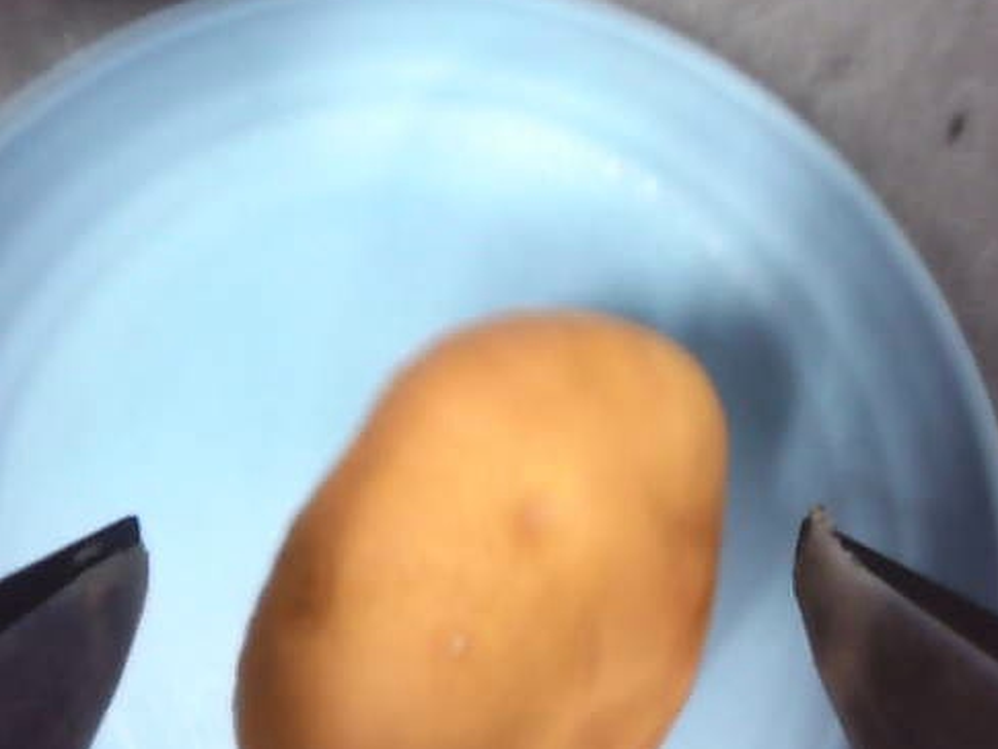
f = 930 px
> Find x, y, z, in cm, such that the potato is at the fingertip point plus (x, y, z) along the camera axes x forward, y left, z up.
(-2.2, -0.3, 0.0)
